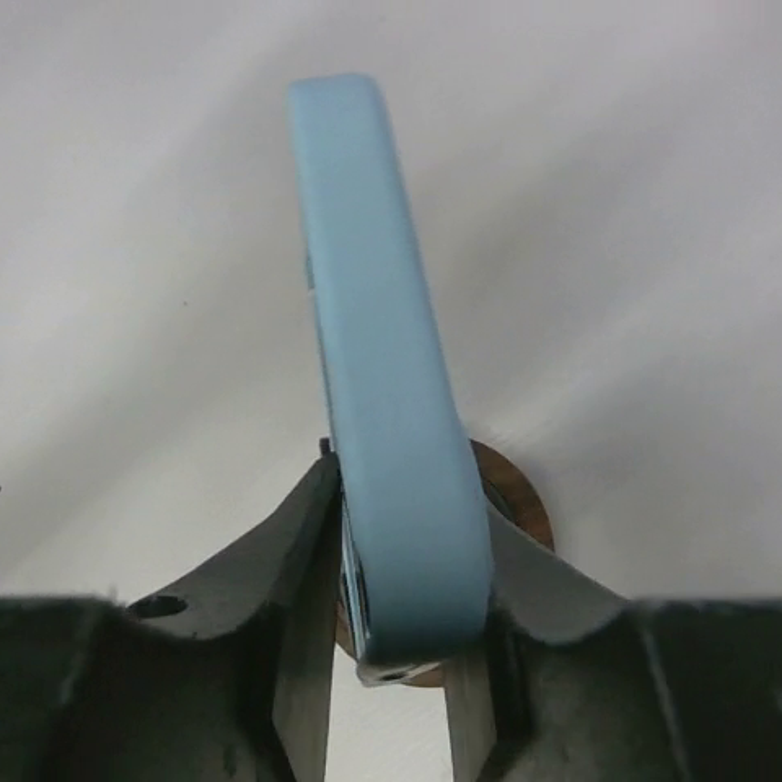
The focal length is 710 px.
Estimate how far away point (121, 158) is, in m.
0.359
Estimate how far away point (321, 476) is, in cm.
12.9
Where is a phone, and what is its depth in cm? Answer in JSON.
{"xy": [385, 326], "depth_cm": 8.7}
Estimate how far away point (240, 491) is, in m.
0.303
